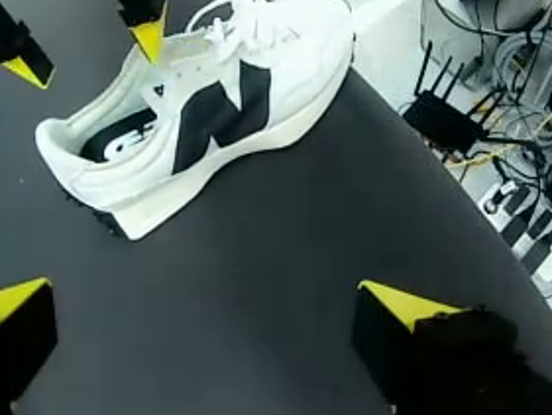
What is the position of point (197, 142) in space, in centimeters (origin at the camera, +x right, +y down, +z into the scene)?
(-5.8, -4.8, 30.3)

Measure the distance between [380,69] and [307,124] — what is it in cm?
104.6

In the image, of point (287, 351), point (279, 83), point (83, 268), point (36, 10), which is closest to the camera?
point (287, 351)

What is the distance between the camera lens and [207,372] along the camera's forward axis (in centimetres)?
29.1

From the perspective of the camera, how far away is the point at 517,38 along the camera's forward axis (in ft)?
2.706

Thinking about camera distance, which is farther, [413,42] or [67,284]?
[413,42]

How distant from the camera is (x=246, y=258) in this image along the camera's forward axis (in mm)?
321

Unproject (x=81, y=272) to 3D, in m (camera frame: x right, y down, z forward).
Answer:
(-0.172, 0.063, 0.343)

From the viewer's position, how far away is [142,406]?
28.8 cm

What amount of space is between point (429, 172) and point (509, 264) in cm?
9.9

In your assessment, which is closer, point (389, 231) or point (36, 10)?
point (389, 231)

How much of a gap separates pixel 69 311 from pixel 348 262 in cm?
24.1

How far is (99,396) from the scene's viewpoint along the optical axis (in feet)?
0.970

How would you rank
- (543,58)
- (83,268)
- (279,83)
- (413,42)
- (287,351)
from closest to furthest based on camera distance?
(287,351)
(279,83)
(83,268)
(543,58)
(413,42)

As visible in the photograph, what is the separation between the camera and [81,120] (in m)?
0.302

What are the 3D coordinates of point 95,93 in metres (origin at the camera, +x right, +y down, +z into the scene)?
(-0.205, -0.128, 0.428)

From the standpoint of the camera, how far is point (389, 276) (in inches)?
11.57

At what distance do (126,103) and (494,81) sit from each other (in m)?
0.988

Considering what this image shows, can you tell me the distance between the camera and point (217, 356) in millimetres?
296

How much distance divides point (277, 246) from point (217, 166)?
8.4 centimetres

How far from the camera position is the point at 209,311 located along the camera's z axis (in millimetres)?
310

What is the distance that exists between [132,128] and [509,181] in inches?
35.08

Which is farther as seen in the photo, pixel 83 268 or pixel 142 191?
pixel 83 268
